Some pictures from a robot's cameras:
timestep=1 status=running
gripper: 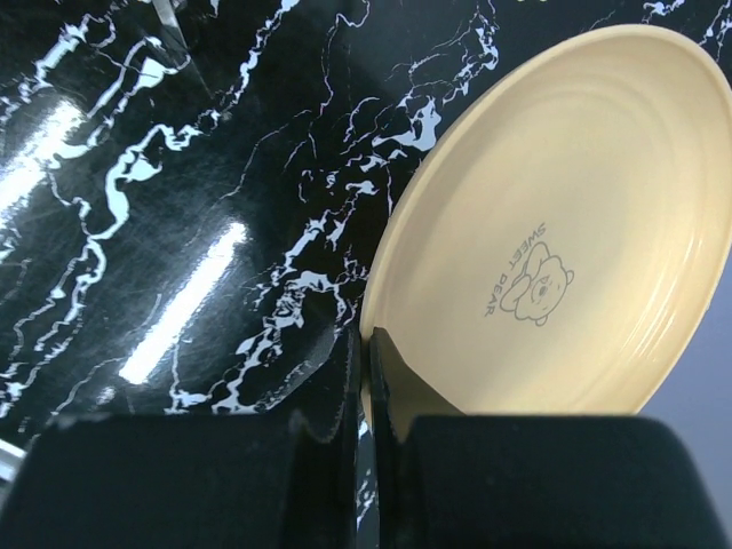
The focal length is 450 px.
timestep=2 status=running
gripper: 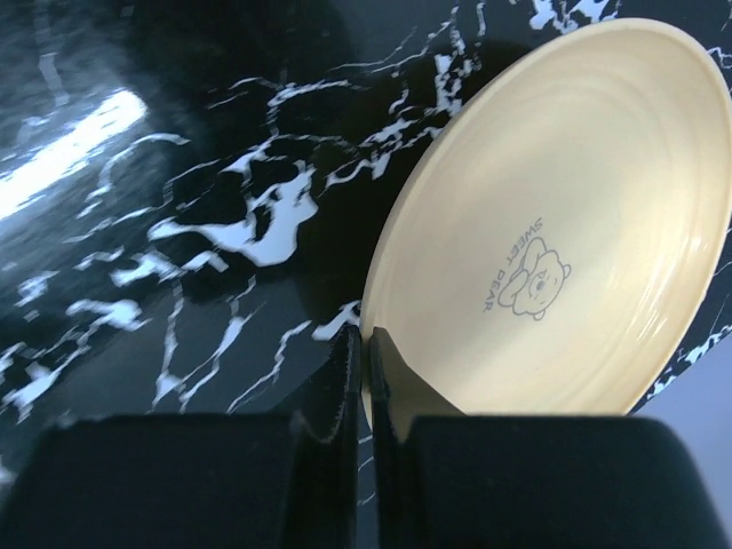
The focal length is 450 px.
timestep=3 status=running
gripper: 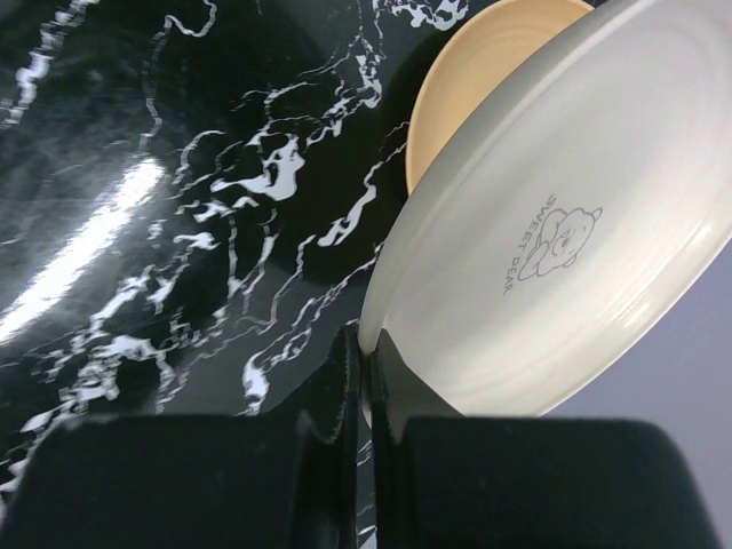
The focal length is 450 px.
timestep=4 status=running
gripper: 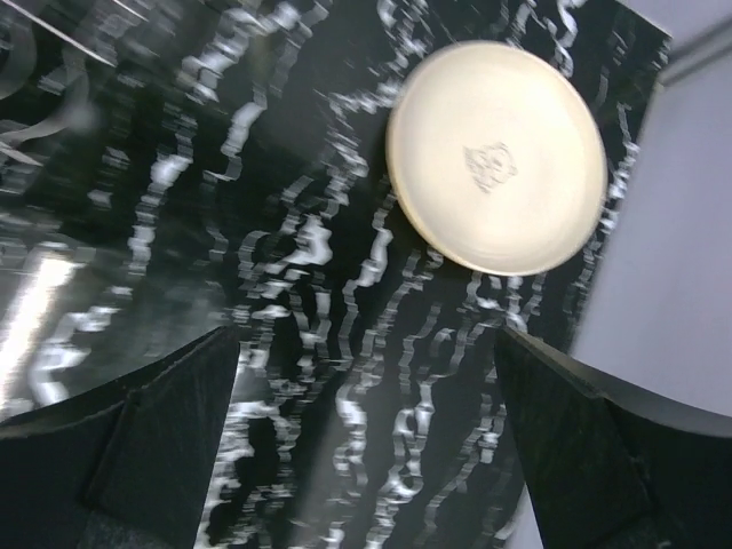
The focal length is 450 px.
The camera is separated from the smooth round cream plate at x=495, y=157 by 39.5 centimeters.
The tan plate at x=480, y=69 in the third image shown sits 28.9 centimeters from the camera.
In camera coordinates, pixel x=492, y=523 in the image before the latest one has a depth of 2.9 centimeters.
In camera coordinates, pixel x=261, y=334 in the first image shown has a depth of 32.7 centimeters.
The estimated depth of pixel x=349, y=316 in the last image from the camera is 37.2 centimeters.
